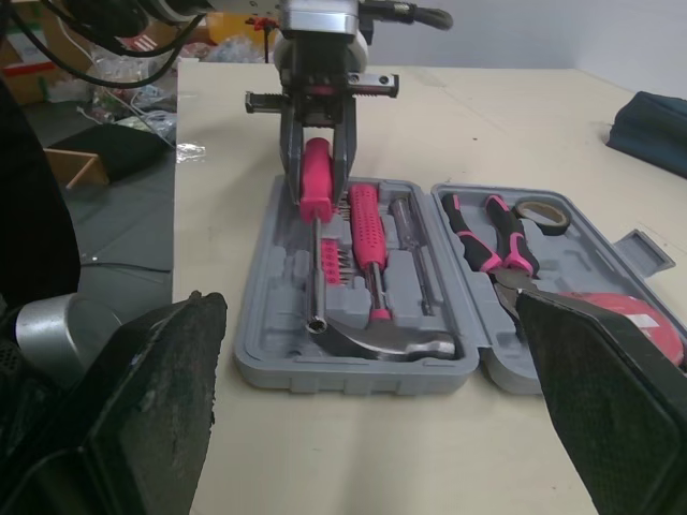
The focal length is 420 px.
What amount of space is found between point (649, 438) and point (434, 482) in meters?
0.136

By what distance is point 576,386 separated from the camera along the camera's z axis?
7.6 cm

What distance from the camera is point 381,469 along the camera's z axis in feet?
0.584

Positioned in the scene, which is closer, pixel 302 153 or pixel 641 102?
pixel 302 153

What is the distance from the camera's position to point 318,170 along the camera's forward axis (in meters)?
0.270

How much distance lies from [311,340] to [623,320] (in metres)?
0.163

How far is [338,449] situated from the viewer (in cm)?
18.3

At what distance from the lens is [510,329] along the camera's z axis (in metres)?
0.230

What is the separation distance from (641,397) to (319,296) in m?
0.161

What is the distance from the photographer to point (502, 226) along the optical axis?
12.26 inches

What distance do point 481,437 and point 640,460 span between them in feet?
0.474

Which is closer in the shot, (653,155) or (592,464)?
(592,464)

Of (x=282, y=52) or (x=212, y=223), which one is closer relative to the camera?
(x=282, y=52)

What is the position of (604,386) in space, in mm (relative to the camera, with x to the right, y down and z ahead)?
(42, 21, 68)

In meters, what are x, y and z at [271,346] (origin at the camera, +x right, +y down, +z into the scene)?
(-0.036, 0.045, 0.211)

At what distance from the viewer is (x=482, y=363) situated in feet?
0.727

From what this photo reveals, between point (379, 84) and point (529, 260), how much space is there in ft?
0.499

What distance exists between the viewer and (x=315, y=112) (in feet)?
0.907

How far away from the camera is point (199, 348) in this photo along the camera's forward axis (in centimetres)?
8.2

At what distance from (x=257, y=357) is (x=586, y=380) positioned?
6.00 inches

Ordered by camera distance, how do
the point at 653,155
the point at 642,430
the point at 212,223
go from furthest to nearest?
the point at 653,155 > the point at 212,223 > the point at 642,430

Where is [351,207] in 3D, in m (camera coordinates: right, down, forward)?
(0.006, -0.036, 0.313)

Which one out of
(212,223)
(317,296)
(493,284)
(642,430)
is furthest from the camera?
(212,223)
